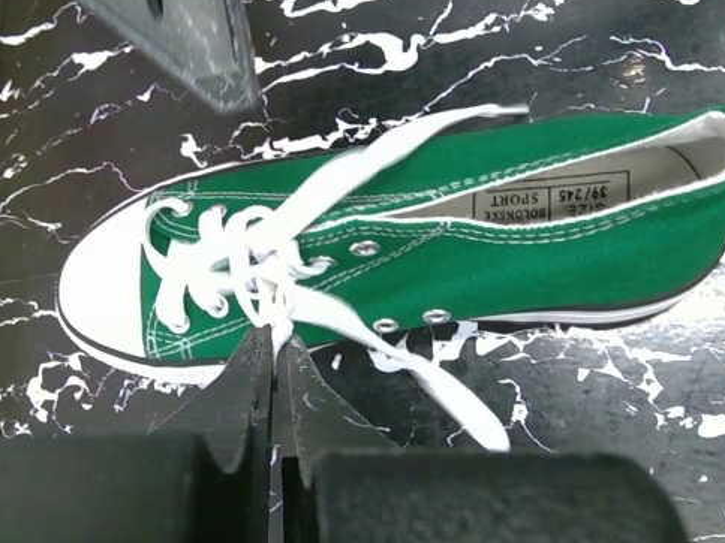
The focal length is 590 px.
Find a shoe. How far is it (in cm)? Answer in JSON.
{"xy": [580, 219], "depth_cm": 15.7}
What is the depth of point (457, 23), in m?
0.247
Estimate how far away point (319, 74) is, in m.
0.271
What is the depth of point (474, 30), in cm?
24.3
